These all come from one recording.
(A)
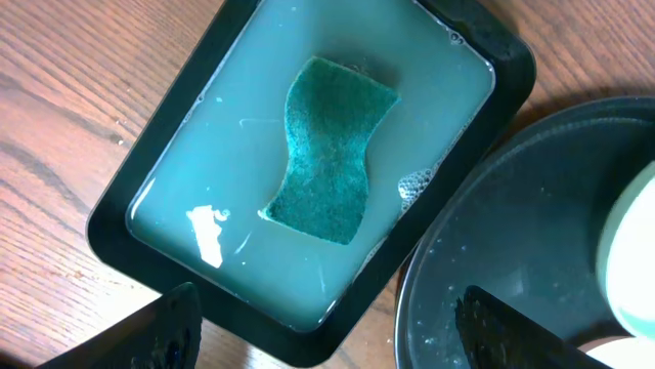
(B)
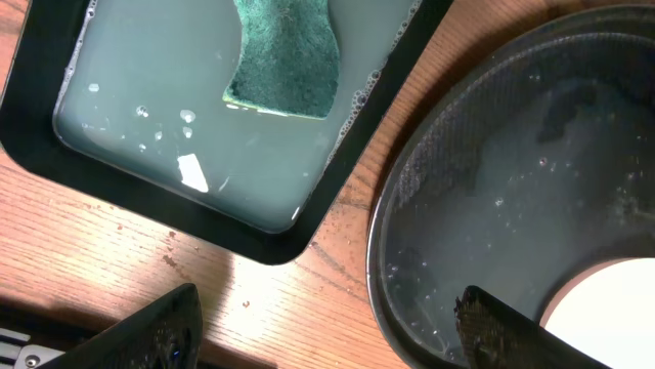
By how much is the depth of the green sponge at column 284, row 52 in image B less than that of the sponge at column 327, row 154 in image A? 0.028 meters.
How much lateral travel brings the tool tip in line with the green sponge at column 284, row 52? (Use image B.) 0.024 meters left.
